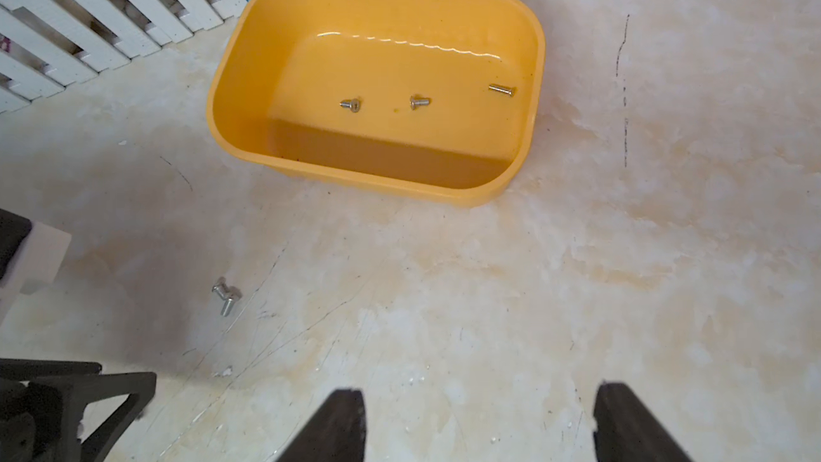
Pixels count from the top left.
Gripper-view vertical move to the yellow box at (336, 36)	up
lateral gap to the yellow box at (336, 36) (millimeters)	132 to the left
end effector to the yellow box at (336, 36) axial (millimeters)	357
